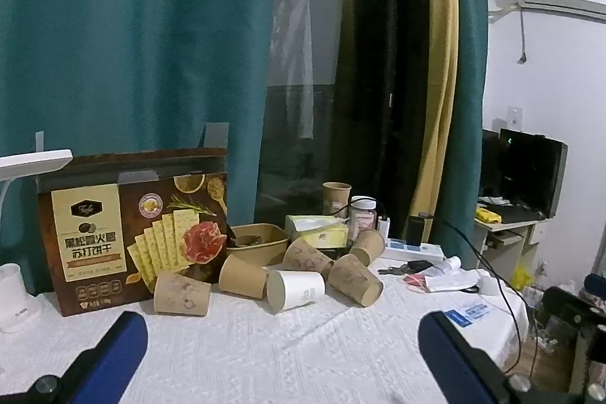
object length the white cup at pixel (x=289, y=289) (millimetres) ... 102
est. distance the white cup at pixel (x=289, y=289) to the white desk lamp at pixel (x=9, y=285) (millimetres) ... 496
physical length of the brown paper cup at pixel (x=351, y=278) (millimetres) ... 106
